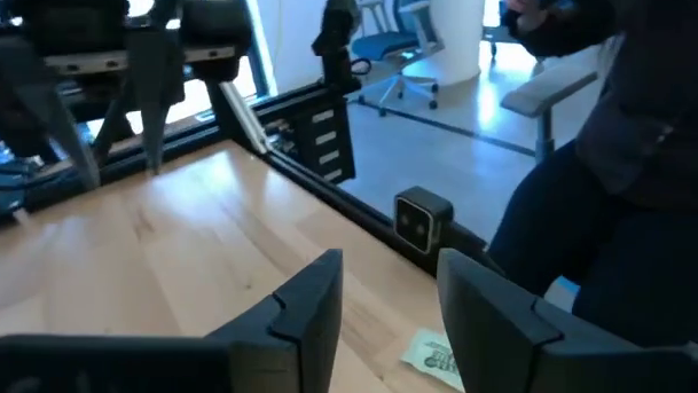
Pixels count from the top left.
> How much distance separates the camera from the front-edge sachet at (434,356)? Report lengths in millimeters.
~249 millimeters
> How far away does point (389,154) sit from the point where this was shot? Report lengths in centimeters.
~244.8 centimeters
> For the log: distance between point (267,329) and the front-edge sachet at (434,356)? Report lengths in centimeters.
~22.0 centimeters
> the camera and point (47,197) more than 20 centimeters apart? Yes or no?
yes
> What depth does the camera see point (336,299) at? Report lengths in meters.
~0.089 meters
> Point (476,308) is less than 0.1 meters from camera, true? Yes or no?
yes
